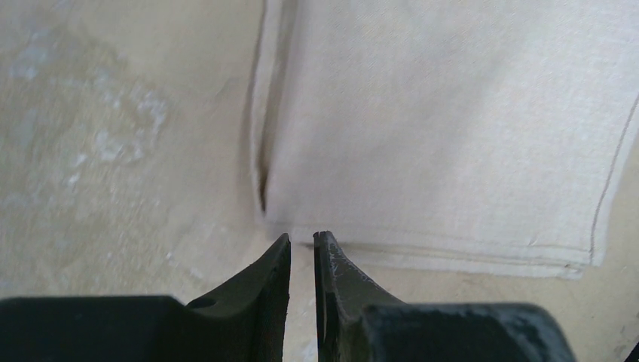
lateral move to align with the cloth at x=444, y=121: right: 0.085 metres
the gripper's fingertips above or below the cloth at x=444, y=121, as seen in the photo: below
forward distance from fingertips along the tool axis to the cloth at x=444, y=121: 0.086 metres
